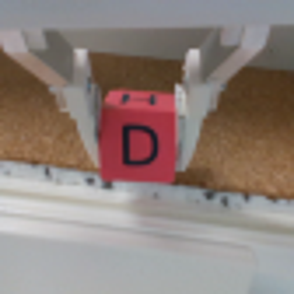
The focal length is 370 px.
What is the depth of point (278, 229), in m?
0.186
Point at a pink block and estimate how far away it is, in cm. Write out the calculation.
Location: (138, 141)
Edges: (103, 136), (173, 136)
Size in pixels = 173 − 103 = 70 px
Physical size ≈ 3.3 cm
Depth = focal length × physical size ÷ size in pixels = 370 × 3.3 ÷ 70 = 17.4 cm
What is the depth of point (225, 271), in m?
0.167
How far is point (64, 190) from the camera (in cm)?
20.4
